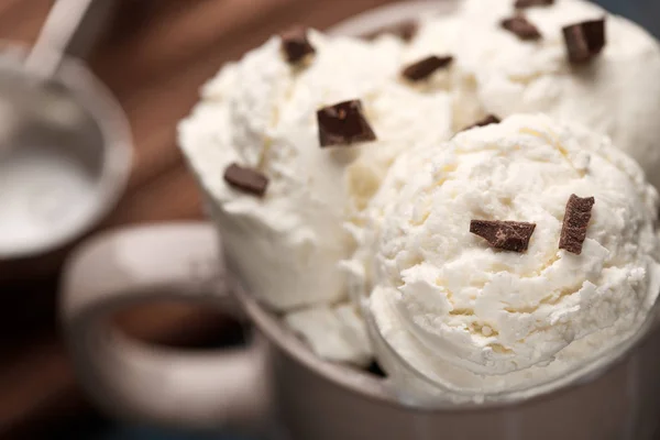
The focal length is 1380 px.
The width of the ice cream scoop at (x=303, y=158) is 5 cm.
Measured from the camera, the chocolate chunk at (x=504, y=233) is 21 cm away.
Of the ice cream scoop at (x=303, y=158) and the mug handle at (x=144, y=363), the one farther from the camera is the mug handle.
